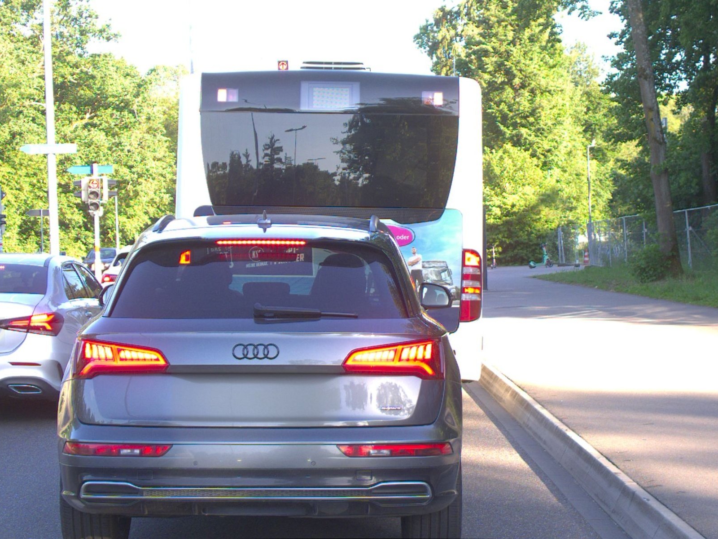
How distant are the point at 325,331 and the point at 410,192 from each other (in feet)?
19.0

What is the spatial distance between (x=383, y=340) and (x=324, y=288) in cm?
35

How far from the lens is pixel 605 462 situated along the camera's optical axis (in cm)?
959

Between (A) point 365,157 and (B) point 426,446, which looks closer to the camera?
(B) point 426,446

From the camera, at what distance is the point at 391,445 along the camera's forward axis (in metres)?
6.56

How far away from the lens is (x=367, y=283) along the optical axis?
22.4 ft

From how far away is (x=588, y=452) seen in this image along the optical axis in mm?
10078

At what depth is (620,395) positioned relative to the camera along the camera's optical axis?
13.2 metres

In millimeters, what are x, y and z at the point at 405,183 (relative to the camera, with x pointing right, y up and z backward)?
(378, 690, -12385)

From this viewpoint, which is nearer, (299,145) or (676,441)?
(676,441)

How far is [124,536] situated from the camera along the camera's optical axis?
7118 mm

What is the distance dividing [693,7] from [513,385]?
31.6 m

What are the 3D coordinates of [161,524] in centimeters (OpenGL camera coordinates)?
(-85, -109, -664)

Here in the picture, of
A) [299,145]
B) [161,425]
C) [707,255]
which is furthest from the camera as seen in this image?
[707,255]

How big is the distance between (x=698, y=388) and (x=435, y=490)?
24.6ft

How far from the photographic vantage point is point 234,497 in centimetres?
647

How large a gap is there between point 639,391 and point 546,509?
5.03 meters

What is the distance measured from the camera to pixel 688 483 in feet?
28.1

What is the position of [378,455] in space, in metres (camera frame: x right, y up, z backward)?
(0.08, -0.78, -6.54)

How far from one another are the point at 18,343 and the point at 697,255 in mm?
35767

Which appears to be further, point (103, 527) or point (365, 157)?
point (365, 157)

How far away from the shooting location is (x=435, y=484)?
658 centimetres

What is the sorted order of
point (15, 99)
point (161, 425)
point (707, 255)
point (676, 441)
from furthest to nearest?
point (15, 99), point (707, 255), point (676, 441), point (161, 425)
